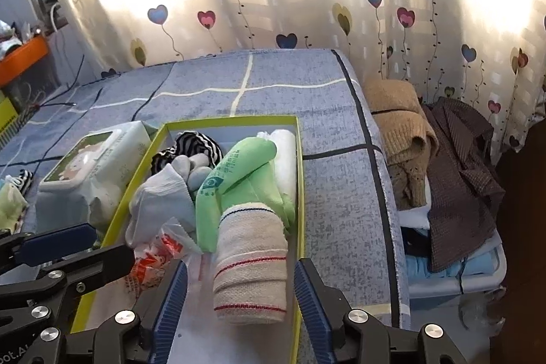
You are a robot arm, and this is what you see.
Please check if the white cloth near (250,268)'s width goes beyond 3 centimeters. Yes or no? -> yes
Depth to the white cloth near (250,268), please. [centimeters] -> 14.8 centimeters
